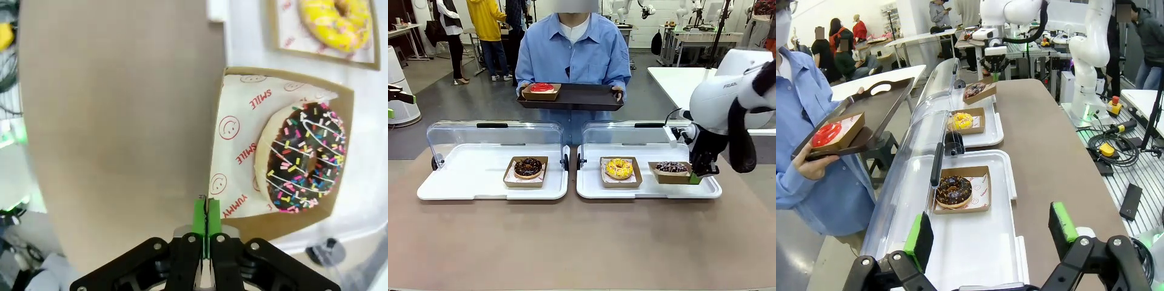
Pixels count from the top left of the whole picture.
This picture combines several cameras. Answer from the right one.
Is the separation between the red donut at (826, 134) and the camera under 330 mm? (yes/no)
No
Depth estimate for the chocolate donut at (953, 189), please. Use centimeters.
51.9 cm
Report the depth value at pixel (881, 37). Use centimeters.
392.2 cm
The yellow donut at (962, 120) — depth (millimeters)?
758 mm
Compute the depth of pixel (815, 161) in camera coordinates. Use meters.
0.395 m
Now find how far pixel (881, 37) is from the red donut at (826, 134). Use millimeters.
4463 mm
